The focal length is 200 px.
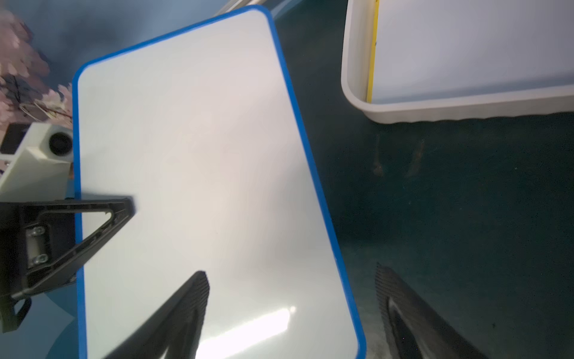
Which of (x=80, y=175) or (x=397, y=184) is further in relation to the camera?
(x=397, y=184)

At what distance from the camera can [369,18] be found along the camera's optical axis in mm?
304

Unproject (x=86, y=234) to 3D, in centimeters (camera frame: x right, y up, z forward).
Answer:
(-16.6, -5.0, 16.6)

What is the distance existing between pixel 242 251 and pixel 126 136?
0.145 meters

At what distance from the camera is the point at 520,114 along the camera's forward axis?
20.5cm

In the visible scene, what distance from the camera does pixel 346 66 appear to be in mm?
256

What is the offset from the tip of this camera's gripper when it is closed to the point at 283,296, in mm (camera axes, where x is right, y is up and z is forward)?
(-3, -38, 56)

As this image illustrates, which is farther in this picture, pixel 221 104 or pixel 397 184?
pixel 397 184

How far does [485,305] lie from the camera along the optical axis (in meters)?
0.192

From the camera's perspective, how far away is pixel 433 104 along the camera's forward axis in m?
0.198

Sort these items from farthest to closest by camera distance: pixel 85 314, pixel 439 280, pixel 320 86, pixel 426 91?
1. pixel 320 86
2. pixel 426 91
3. pixel 439 280
4. pixel 85 314

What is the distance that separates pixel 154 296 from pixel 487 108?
33.4 cm

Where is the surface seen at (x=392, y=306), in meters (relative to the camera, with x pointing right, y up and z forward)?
(0.045, -0.054, 0.086)

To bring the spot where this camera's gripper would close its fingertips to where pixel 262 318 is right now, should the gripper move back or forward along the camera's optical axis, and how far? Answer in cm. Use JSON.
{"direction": "forward", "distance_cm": 5.6}

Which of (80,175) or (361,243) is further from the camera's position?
(361,243)

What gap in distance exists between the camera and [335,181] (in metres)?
0.294

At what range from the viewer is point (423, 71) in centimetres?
25.9

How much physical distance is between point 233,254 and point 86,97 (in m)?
0.209

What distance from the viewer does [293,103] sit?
174 millimetres

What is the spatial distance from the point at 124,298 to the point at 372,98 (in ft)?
1.111

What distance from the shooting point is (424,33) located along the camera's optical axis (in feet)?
0.880

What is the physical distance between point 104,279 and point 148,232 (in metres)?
0.050

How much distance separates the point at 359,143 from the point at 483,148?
13.2 cm

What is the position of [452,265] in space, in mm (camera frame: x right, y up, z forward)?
(174, -93, 211)

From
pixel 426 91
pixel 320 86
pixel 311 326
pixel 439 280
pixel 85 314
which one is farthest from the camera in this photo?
pixel 320 86

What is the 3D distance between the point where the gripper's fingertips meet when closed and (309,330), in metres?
0.077

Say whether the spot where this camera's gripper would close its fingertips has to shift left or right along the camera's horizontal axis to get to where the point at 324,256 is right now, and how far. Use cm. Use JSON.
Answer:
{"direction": "right", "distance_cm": 2.7}
